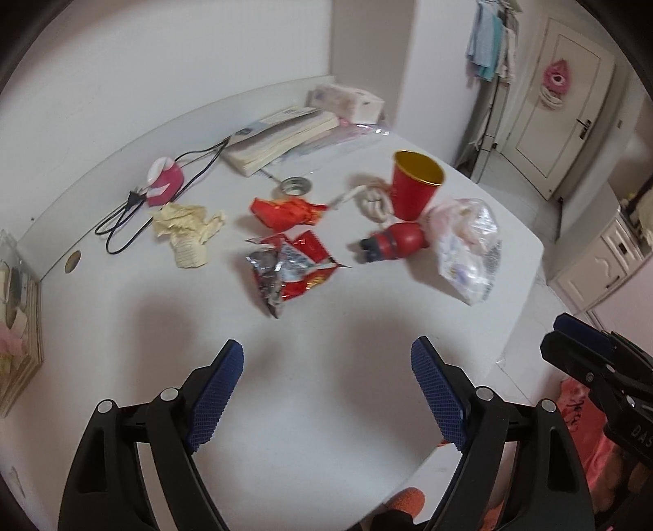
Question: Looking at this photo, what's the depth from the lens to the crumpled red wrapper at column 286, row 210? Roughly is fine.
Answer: 28 centimeters

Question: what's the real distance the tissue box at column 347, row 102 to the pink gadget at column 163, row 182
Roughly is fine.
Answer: 37 centimeters

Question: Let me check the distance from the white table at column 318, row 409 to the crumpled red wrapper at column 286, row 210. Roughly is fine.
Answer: 21 centimeters

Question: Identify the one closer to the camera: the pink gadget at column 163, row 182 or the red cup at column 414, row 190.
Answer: The red cup

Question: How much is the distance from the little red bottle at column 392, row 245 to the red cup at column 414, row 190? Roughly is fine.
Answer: 8 centimeters

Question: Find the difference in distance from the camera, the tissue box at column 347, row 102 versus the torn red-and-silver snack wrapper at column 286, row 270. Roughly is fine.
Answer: 16 centimeters

